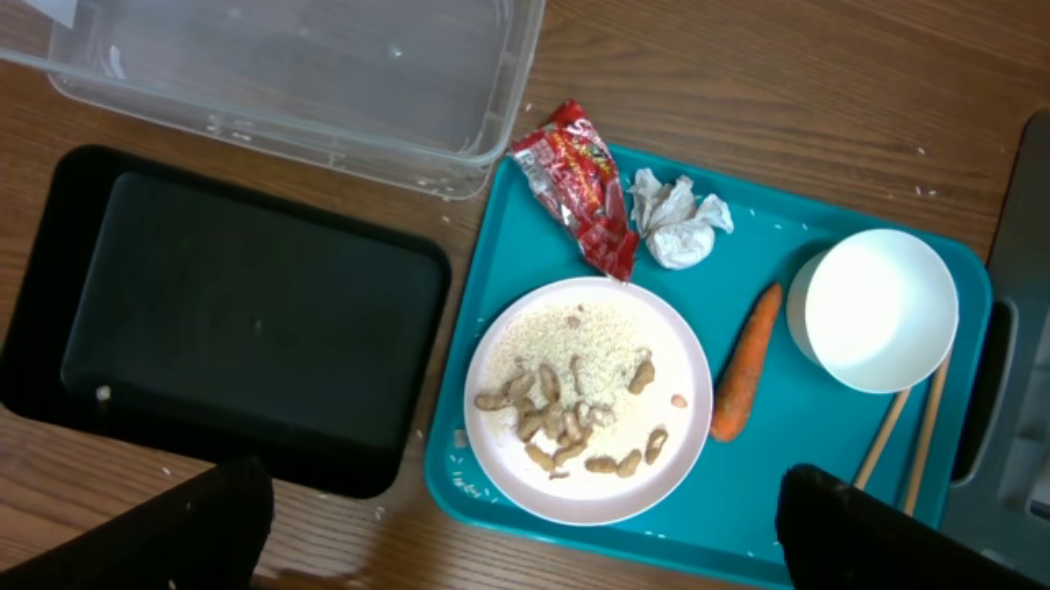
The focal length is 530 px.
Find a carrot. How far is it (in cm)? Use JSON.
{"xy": [739, 385], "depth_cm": 39.9}
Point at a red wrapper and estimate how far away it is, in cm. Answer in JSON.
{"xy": [563, 156], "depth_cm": 38.6}
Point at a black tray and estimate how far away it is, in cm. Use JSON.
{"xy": [223, 322], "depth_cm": 39.4}
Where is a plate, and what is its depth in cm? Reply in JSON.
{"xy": [588, 499], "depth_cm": 40.7}
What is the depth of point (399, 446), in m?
0.40
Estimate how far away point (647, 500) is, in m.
0.40
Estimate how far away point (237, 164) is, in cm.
39.5
